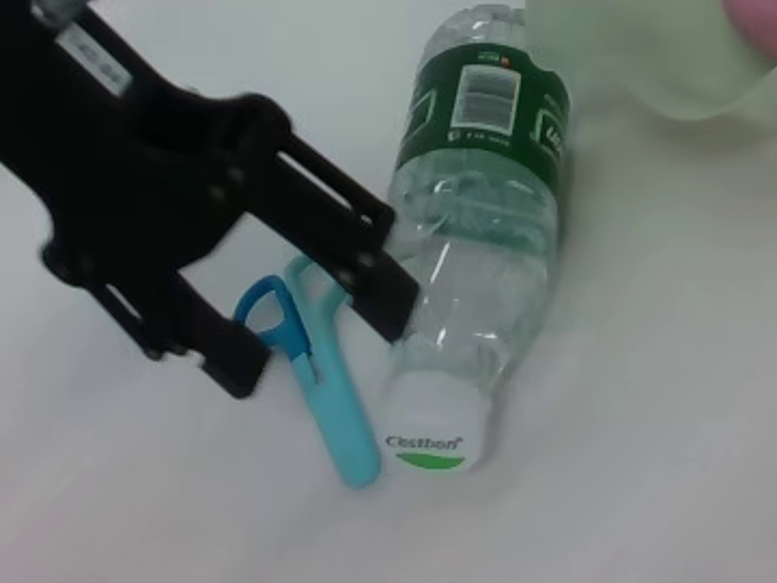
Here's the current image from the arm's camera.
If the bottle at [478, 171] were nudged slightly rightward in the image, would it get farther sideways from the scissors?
Yes
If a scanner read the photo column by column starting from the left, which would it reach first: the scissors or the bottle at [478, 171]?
The scissors
